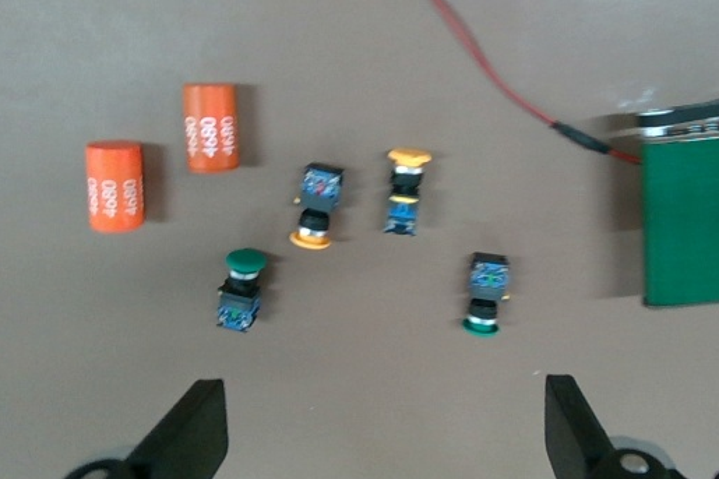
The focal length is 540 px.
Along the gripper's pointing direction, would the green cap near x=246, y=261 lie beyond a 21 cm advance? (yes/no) Yes
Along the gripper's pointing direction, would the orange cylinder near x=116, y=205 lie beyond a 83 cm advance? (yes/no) No
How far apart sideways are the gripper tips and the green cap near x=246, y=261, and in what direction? Left 16.4 cm
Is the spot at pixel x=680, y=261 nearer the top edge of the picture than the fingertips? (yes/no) Yes
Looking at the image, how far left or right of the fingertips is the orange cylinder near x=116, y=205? Left 27.8 cm
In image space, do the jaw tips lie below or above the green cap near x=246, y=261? Below
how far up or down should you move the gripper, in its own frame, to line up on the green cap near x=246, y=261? Down 4.6 cm
